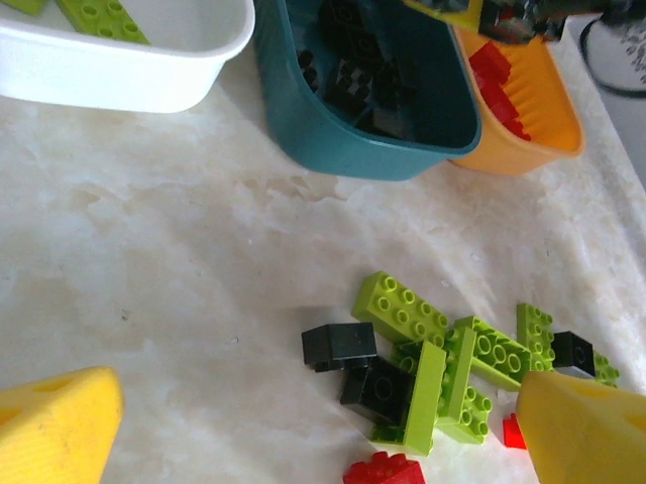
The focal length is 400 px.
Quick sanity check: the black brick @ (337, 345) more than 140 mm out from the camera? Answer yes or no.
Yes.
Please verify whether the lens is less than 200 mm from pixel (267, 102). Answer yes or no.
No.
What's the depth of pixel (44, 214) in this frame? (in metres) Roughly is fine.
About 0.20 m.
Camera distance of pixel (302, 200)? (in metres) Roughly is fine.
About 0.28 m.
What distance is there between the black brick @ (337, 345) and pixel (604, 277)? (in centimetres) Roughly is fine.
About 39 cm.
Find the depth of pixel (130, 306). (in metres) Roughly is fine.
About 0.20 m.
